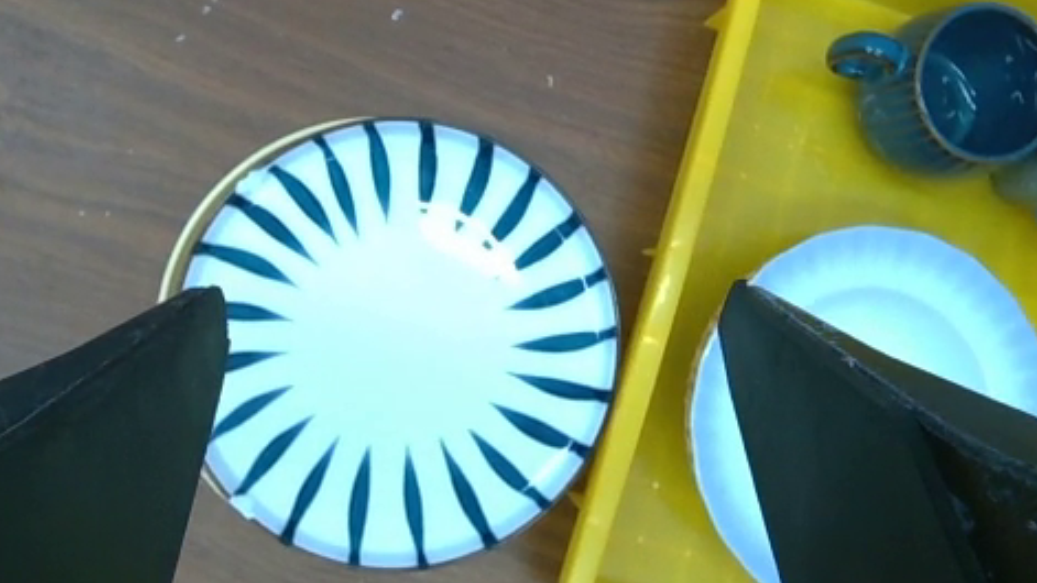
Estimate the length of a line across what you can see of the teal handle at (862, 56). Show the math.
True size ≈ 3.9 cm
Edge pixels: (826, 56), (912, 56)
Apparent size = 912 − 826 = 86 px
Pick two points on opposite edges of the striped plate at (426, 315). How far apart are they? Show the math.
True size ≈ 20.2 cm
Edge pixels: (359, 124), (447, 560)
Apparent size = √((447 − 359)² + (560 − 124)²) = 445 px
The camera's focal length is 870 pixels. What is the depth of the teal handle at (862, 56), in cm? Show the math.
Depth = focal length × true size ÷ apparent size = 870 × 3.9 ÷ 86 = 39.5 cm
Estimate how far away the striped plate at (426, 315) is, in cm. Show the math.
Depth = focal length × true size ÷ apparent size = 870 × 20.2 ÷ 445 = 39.5 cm
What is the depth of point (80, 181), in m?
0.419
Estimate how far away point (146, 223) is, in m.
0.420
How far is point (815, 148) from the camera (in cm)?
45.9
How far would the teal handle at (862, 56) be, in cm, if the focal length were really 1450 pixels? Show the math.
Depth = focal length × true size ÷ apparent size = 1450 × 3.9 ÷ 86 = 65.8 cm
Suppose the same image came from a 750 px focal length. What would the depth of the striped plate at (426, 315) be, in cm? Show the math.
Depth = focal length × true size ÷ apparent size = 750 × 20.2 ÷ 445 = 34.0 cm
